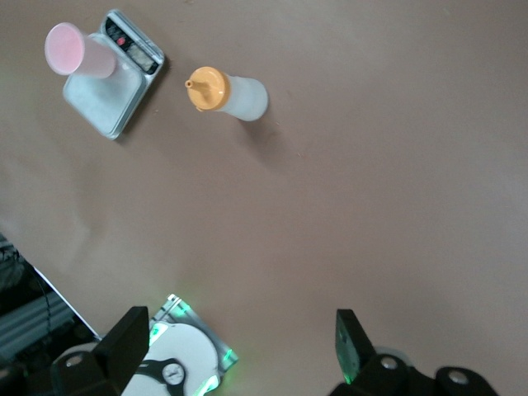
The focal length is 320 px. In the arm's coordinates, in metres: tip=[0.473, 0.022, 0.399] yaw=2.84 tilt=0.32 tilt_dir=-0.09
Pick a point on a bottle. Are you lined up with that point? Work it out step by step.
Bottle: at (241, 96)
Where the gripper would land: (330, 192)
Offset right in the image ≈ -0.116 m
Offset up in the image ≈ 0.150 m
Image right, in the arm's axes = (cos(yaw), sin(yaw)) = (cos(2.84), sin(2.84)) = (-0.955, 0.297)
Image up, in the arm's axes = (-sin(yaw), cos(yaw)) = (-0.297, -0.955)
Move = offset right * image right + offset up * image up = -0.116 * (-0.955, 0.297) + 0.150 * (-0.297, -0.955) = (0.066, -0.178) m
Goal = tip + move = (0.473, 0.022) + (0.066, -0.178) = (0.539, -0.156) m
Distance to move = sqrt(0.066^2 + (-0.178)^2) = 0.190 m
Lined up (within 0.02 m)? 0.190 >= 0.02, so no
